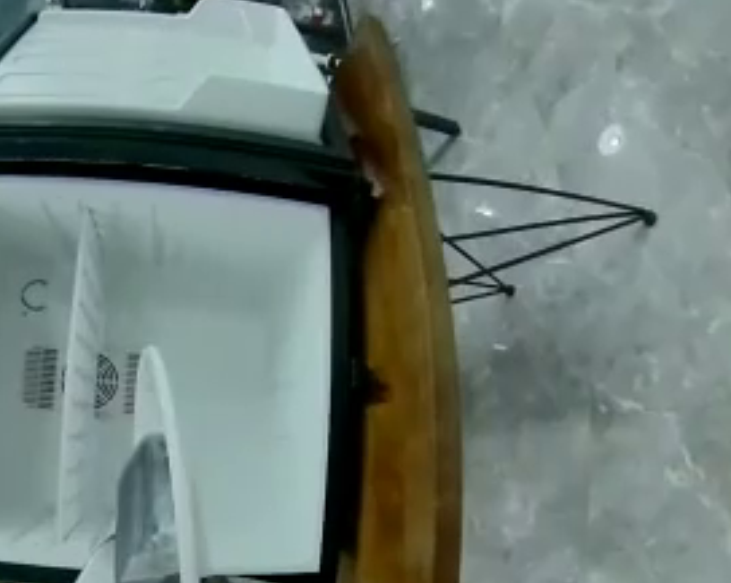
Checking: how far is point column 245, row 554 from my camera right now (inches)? 14.4 in
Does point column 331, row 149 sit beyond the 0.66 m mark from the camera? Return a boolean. false
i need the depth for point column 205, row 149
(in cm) 39.1 cm
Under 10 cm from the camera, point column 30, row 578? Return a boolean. false
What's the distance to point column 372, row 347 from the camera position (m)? 0.469 m
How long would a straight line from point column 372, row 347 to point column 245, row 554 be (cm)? 26.8 cm
